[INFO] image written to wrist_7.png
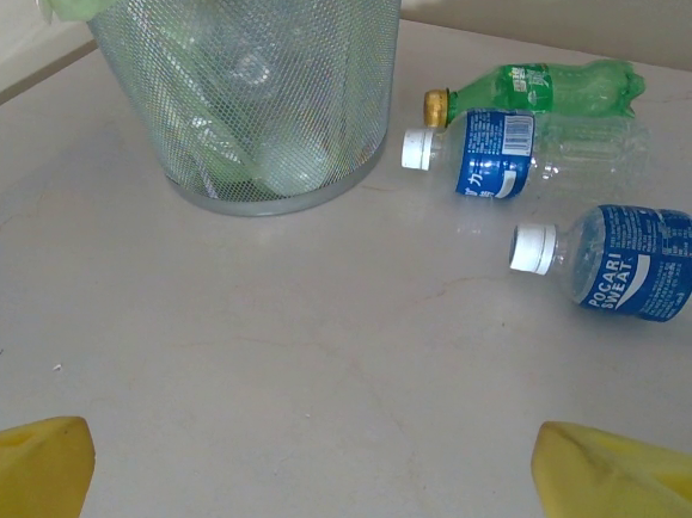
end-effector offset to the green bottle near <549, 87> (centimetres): right by 18, then up by 4, then forward by 31
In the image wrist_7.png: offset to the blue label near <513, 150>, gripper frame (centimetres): right by 14, then up by 1, then forward by 25
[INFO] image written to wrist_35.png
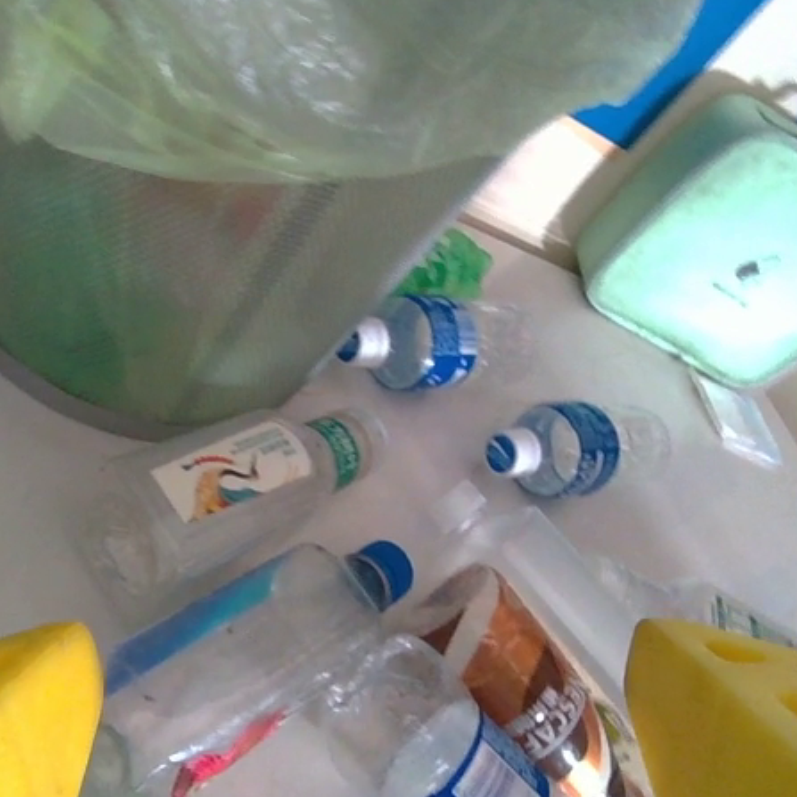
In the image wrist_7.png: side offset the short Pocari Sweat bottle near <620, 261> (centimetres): right by 17
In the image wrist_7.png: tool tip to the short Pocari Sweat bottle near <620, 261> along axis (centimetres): 16
